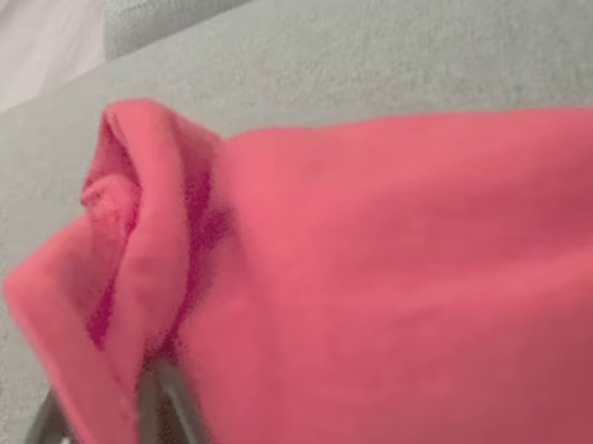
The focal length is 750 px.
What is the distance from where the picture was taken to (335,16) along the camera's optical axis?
0.315 metres

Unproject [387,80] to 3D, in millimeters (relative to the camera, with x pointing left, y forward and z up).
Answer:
(-26, 254, 43)

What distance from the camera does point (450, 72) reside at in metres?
0.243

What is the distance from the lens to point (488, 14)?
0.857ft

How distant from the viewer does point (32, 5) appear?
1.986 metres

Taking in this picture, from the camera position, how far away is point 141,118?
125 mm

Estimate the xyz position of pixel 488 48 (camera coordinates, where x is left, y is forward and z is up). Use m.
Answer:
(-0.053, 0.245, 0.049)

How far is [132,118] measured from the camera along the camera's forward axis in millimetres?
125

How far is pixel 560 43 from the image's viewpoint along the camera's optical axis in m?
0.231

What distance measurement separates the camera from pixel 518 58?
0.234 meters

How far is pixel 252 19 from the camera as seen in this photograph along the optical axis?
355mm
